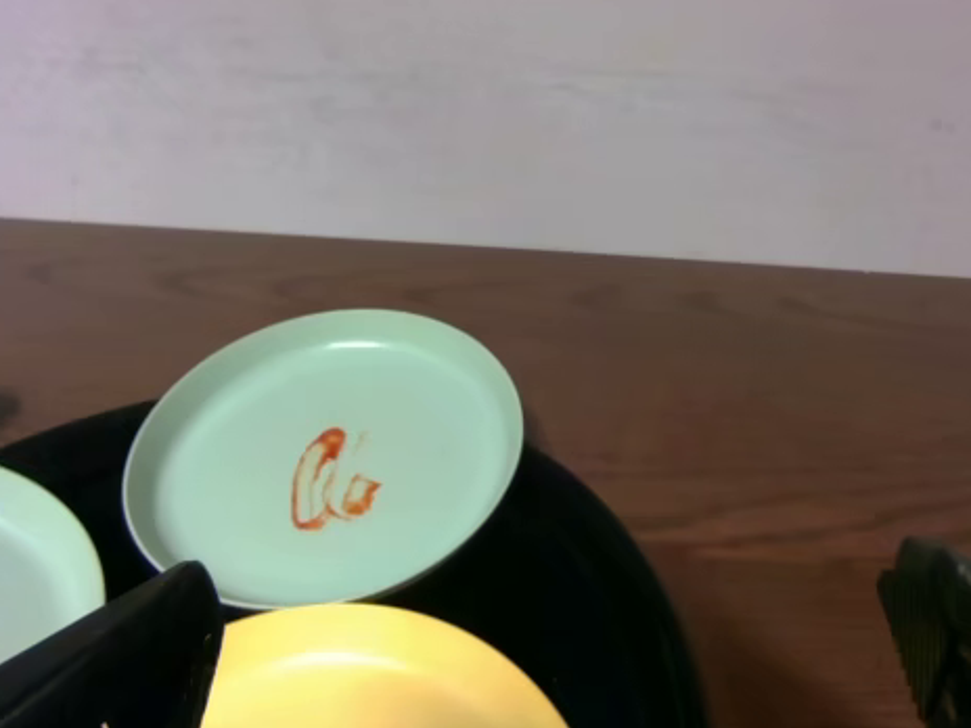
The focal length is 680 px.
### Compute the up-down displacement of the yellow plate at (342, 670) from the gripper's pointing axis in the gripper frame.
13.8cm down

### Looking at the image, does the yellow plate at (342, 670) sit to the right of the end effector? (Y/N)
N

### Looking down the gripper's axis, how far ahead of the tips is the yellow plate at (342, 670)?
10.7cm

